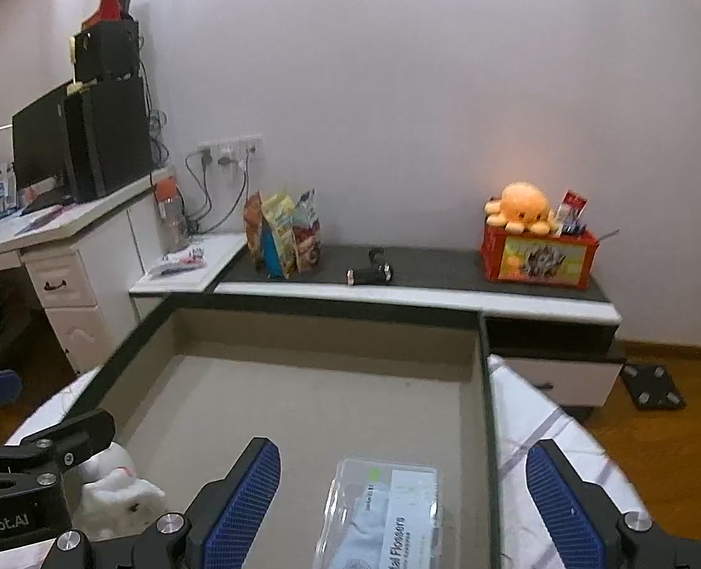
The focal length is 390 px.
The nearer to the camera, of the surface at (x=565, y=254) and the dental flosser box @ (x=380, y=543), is the dental flosser box @ (x=380, y=543).
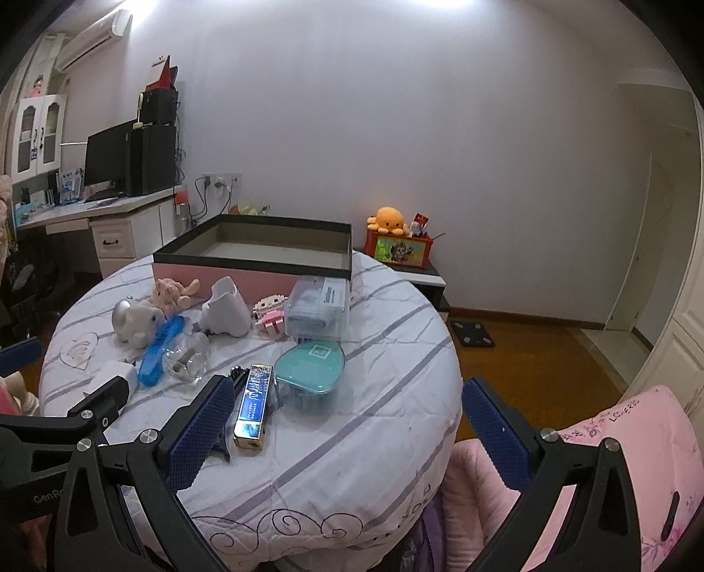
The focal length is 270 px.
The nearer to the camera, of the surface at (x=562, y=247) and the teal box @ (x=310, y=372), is the teal box @ (x=310, y=372).
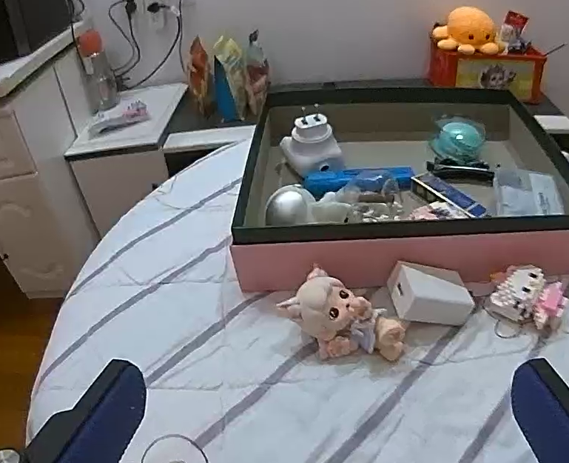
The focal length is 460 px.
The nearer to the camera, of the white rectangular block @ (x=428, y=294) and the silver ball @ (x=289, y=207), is the white rectangular block.
